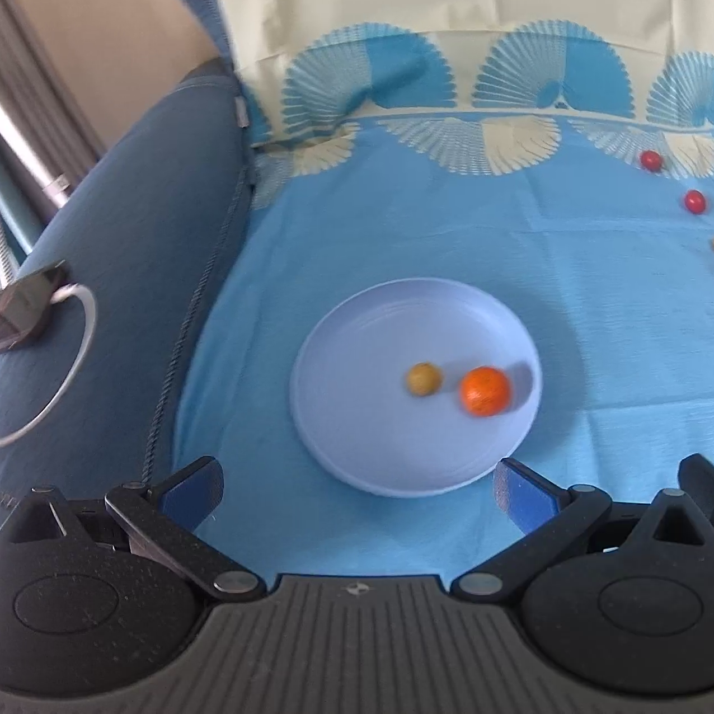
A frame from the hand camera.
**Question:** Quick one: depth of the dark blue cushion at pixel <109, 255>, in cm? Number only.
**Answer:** 31.8

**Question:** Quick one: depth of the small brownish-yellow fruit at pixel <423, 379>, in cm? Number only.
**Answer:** 32.7

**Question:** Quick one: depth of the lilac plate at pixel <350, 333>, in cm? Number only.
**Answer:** 37.4

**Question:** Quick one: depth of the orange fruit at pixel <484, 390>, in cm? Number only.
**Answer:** 30.1

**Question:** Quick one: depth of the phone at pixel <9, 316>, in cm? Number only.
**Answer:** 25.5

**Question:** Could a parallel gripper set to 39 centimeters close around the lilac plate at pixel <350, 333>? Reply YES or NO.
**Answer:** YES

